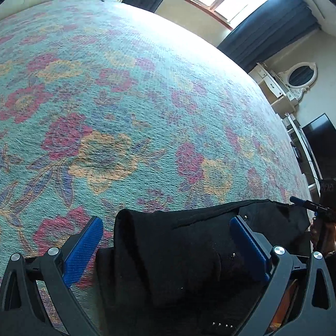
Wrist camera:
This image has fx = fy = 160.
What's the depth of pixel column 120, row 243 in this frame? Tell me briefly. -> 12.4 cm from the camera.
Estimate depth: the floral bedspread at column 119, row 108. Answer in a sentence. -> The camera is 20.8 cm from the floral bedspread at column 119, row 108.
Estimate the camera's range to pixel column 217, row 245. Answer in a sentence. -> That's 16.6 cm.
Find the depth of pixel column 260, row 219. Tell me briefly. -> Approximately 24.4 cm.
